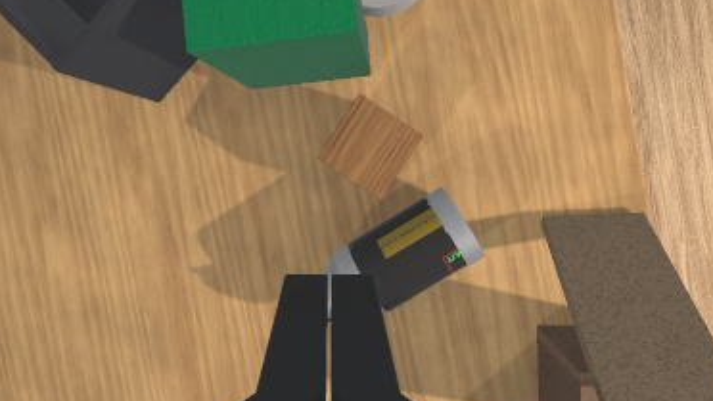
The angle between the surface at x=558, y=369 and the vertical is 0 degrees.
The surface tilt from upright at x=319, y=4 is 90 degrees.
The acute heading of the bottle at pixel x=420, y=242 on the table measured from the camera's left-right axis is 32 degrees.
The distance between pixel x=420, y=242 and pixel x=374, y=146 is 7.9 centimeters.
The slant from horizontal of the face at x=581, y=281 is 50 degrees.
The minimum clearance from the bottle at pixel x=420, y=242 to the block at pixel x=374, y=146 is 1.6 centimeters.
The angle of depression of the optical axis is 84 degrees.
